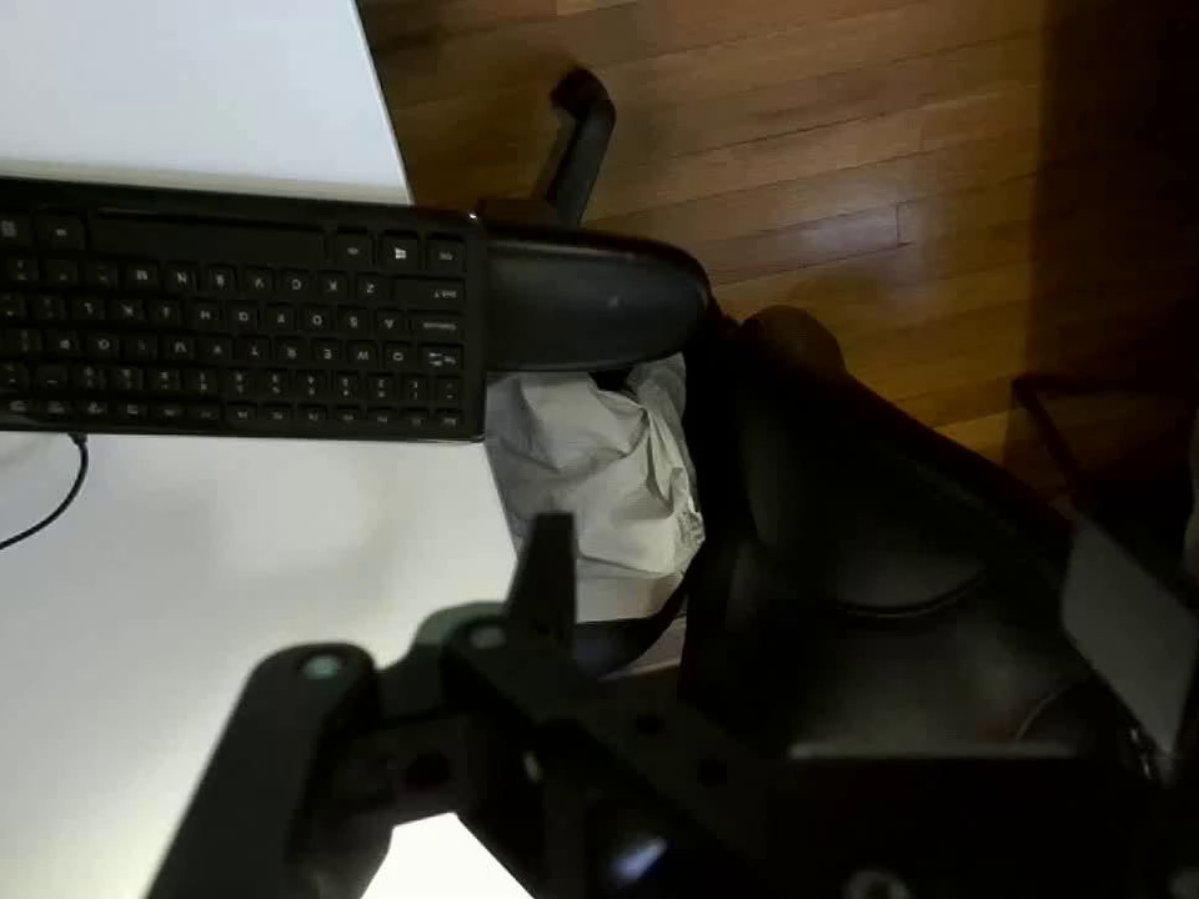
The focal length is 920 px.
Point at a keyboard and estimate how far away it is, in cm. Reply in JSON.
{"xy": [63, 307], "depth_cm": 47.5}
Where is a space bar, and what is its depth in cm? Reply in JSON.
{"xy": [167, 239], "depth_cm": 46.8}
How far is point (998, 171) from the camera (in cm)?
132.8
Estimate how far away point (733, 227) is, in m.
1.318
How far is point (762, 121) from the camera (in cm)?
124.5
